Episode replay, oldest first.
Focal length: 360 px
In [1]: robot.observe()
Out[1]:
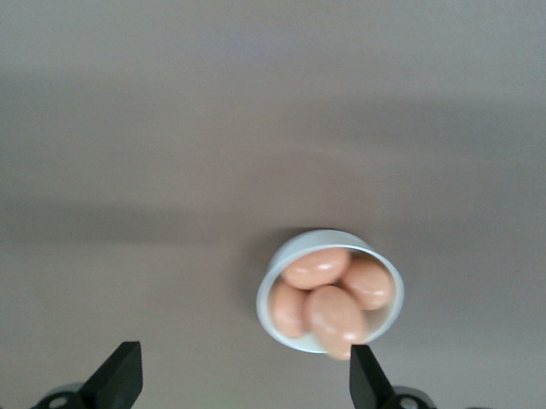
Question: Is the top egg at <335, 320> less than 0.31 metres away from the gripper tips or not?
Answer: Yes.

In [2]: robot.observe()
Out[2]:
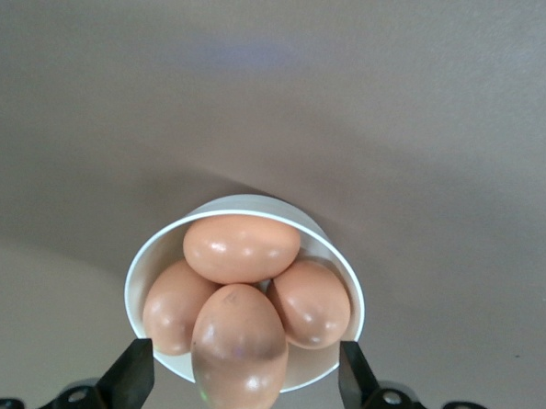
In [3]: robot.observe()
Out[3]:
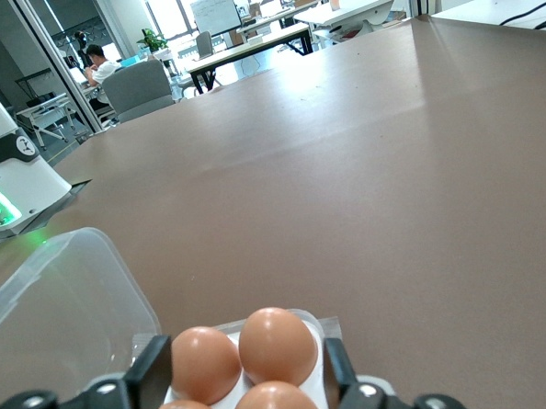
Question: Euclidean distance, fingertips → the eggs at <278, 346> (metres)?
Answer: 0.023 metres.

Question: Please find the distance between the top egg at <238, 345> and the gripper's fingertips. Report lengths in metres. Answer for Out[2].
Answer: 0.015 metres.

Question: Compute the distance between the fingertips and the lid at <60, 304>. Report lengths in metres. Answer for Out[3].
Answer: 0.101 metres.

